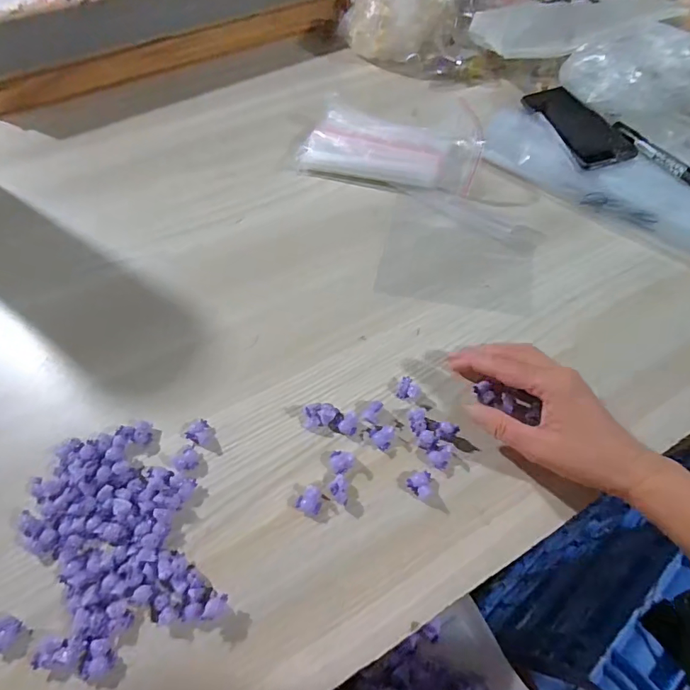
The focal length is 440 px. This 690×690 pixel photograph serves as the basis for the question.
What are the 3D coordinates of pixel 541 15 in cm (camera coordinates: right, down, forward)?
(26.4, -44.3, 58.9)

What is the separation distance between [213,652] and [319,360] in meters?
0.228

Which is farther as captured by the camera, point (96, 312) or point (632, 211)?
point (632, 211)

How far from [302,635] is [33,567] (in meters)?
0.196

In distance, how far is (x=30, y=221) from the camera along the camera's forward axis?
49.1 centimetres

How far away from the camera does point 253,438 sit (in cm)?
36.3

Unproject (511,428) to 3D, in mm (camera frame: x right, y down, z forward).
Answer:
(120, 61, 316)

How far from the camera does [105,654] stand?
0.276 m

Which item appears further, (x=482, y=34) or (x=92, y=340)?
(x=482, y=34)

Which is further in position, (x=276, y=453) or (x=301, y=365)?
(x=301, y=365)

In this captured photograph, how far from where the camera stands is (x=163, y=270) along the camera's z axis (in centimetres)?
45.3

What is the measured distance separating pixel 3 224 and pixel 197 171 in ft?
0.729

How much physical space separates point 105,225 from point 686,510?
57.1 centimetres

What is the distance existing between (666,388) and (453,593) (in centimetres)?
25.0

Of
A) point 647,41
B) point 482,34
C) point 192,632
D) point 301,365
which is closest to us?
point 192,632

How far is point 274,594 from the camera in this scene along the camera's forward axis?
30.0 centimetres

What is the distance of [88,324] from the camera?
42.9 cm

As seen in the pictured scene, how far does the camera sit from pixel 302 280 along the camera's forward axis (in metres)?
0.448

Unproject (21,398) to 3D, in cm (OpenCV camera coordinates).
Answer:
(-28.7, 4.7, 38.9)

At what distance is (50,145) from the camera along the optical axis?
22.47 inches

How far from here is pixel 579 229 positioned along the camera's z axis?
47.8 cm

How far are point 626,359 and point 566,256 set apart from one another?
5.06 inches

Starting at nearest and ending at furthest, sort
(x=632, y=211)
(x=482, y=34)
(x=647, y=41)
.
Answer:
(x=632, y=211), (x=647, y=41), (x=482, y=34)
